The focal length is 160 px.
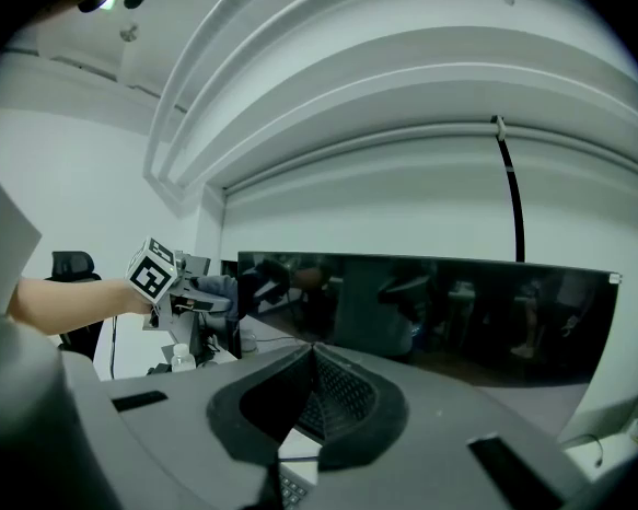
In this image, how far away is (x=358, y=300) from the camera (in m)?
0.19

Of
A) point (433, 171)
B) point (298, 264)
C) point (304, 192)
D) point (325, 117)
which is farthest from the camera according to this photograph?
point (304, 192)

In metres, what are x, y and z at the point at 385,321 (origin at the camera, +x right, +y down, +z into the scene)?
(0.074, 0.073, 0.168)

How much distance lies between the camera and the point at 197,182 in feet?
4.18

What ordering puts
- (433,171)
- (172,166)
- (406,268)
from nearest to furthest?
(406,268), (433,171), (172,166)

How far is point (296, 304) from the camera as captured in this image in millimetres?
237

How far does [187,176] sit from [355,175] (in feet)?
5.55

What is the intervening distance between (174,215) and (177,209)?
0.250ft

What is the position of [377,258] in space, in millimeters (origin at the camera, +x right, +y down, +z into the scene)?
(65, 4, 180)

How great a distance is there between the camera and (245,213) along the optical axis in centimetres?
108.6

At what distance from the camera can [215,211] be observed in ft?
3.97

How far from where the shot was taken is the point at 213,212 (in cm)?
120.4

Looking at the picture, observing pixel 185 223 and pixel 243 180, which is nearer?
pixel 243 180

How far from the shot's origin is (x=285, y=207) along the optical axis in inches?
34.54

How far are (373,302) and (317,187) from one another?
70.7 cm

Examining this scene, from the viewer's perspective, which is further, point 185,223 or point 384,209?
point 185,223

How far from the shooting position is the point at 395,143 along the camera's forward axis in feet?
1.91

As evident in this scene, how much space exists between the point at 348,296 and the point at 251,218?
1.02 metres

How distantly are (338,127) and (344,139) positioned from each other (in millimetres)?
76

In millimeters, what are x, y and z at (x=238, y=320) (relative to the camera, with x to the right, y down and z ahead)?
(-176, 141, 323)

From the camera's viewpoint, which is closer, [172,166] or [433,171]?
[433,171]

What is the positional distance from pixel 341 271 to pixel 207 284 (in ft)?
0.84

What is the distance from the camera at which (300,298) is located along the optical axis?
0.23 m
